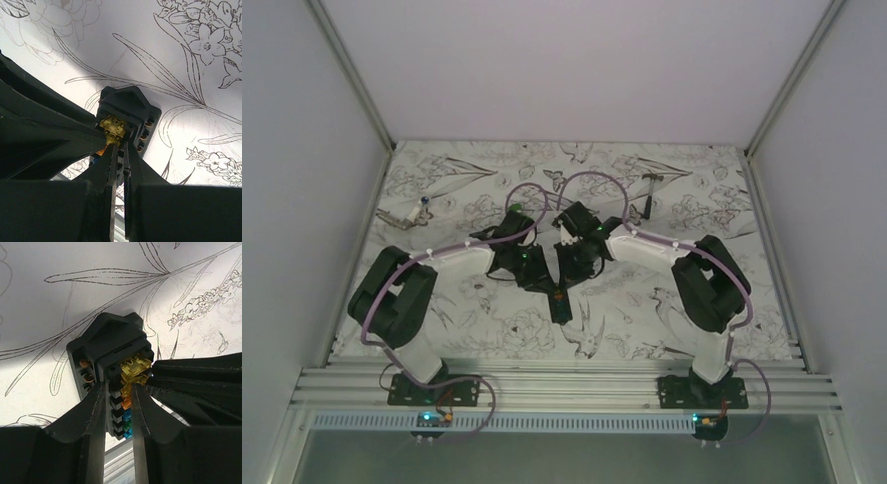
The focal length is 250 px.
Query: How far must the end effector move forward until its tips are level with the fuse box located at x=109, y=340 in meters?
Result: Still 0.020 meters.
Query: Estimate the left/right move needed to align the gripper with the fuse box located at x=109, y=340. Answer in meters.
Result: It's 0.001 meters left.
